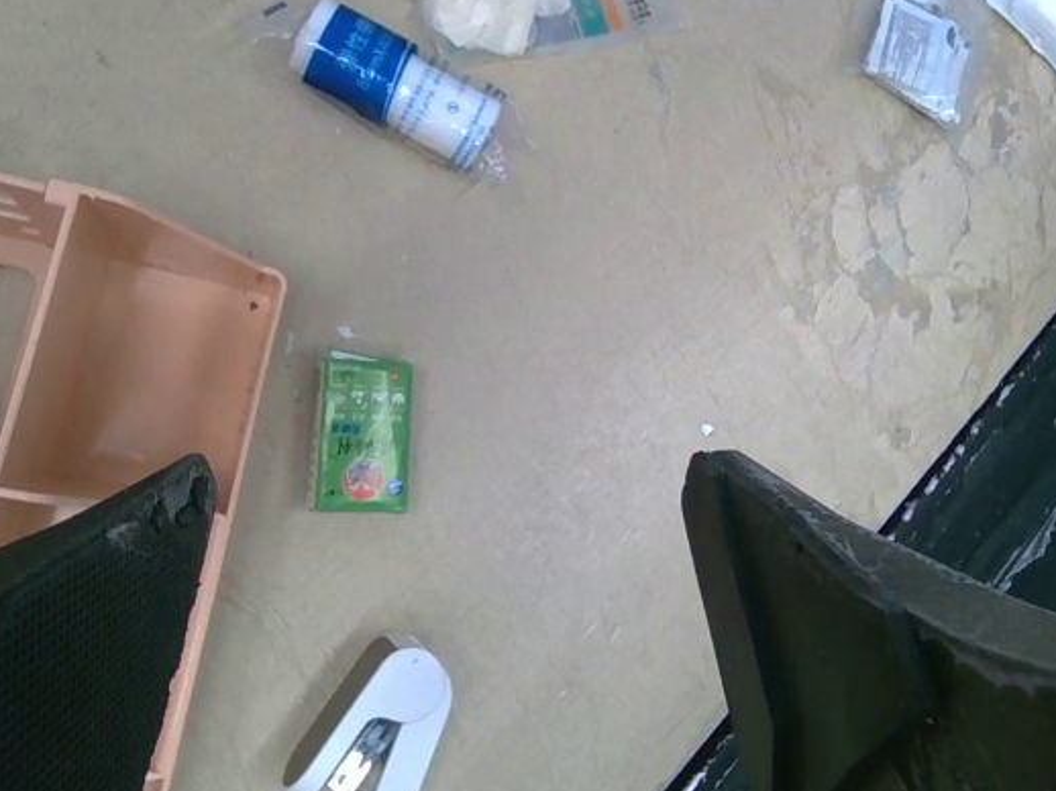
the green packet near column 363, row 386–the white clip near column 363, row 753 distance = 5.1 in
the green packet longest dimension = 2.2 in
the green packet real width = 1.3 in
